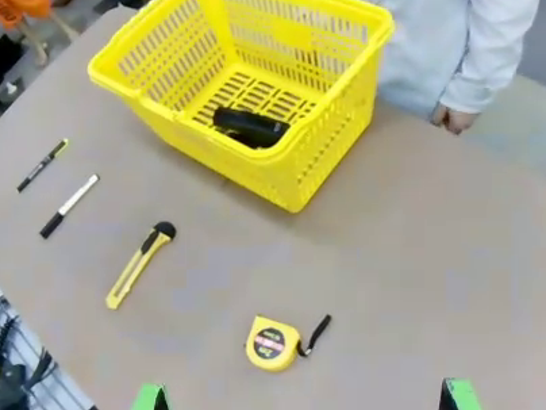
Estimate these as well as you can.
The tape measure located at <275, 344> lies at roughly 55.6 cm from the camera.
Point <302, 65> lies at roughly 72.2 cm from the camera.
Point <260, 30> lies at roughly 72.3 cm from the camera.
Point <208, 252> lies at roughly 66.3 cm from the camera.
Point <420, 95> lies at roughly 83.2 cm from the camera.
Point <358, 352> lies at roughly 54.8 cm from the camera.
